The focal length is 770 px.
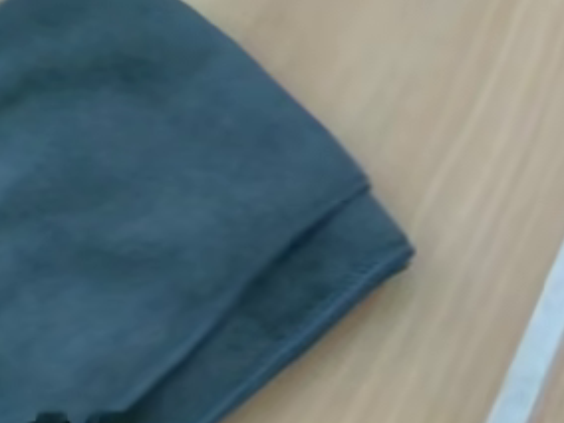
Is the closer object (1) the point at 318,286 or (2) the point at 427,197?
(1) the point at 318,286

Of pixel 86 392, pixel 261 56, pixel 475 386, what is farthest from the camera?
pixel 261 56

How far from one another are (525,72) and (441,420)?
0.495 ft

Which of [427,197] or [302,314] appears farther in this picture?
[427,197]

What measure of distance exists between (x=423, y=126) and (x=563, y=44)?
7.0 cm

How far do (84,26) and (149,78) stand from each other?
0.036m

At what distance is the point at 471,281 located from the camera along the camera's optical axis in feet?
0.999

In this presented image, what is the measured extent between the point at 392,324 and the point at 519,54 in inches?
5.18

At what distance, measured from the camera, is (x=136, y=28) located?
0.309 meters

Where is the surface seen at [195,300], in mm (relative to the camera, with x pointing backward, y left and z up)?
(-270, 31, -32)

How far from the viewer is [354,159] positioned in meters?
0.299

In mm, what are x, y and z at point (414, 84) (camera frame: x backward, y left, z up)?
(-340, -55, 54)

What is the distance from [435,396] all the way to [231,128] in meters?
0.125

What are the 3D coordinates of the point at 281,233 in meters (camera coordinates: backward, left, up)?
(-0.277, 0.001, -0.008)

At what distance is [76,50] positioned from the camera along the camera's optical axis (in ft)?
1.008

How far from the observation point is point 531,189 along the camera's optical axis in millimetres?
319

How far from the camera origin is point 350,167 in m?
0.294

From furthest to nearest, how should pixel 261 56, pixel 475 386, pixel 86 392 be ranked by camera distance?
pixel 261 56 → pixel 475 386 → pixel 86 392

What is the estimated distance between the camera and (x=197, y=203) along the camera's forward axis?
28.5 cm

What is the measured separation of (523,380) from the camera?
28.9 cm

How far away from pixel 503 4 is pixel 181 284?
193 millimetres

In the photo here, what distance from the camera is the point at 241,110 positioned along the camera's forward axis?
300mm
